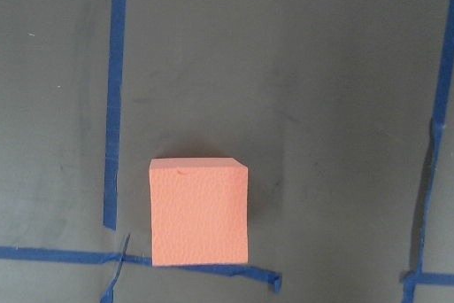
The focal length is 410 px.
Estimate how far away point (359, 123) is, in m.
0.298
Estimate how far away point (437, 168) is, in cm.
30.5
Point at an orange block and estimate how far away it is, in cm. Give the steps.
Location: (198, 194)
Edges: (151, 211), (246, 211)
Span in the image = 246 - 151 = 95 px
Physical span ≈ 5.7 cm
Distance from the camera = focal length × physical span / span in the image = 410 × 5.7 / 95 = 24.6 cm
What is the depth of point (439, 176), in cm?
30.6
